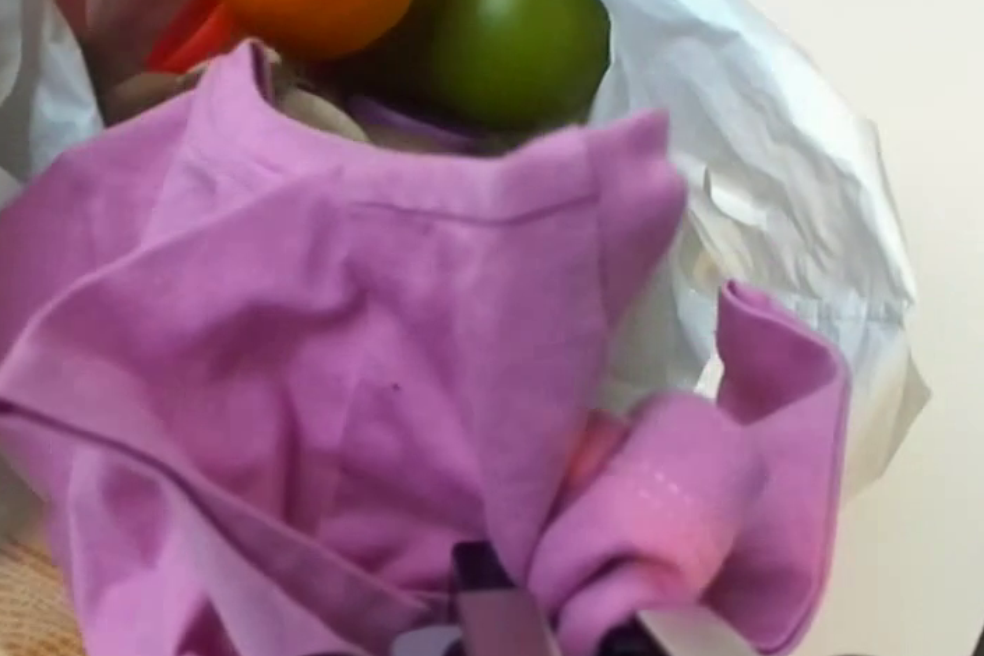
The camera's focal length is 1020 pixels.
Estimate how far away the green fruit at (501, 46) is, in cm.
33.2
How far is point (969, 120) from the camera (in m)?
0.43
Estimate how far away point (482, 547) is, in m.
0.15
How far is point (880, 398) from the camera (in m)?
0.30
